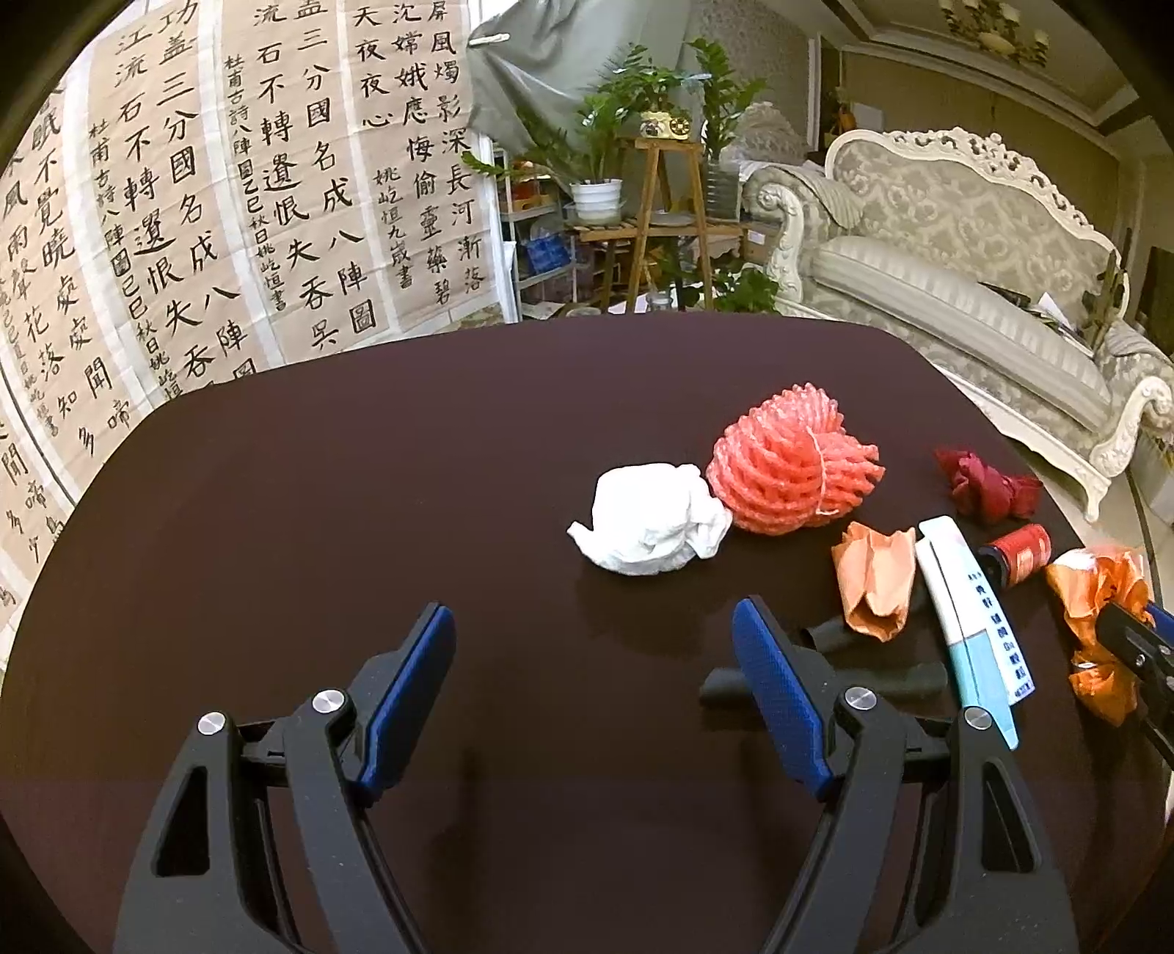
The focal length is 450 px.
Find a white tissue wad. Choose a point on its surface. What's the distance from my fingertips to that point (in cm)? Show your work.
Where the fingertips would meet: at (592, 611), depth ≈ 13.1 cm
White tissue wad: at (650, 518), depth ≈ 14.3 cm
Forward = object depth - fingertip depth = 14.3 - 13.1 = 1.2 cm
Right of the fingertips ≈ 1.9 cm
Down from the fingertips ≈ -2.7 cm
Straight-line distance = √(forward² + right² + down²) = √(1.2² + 1.9² + (-2.7)²) = 3.5 cm
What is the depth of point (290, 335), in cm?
77.5
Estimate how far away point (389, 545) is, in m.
0.177
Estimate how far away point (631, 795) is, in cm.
10.8
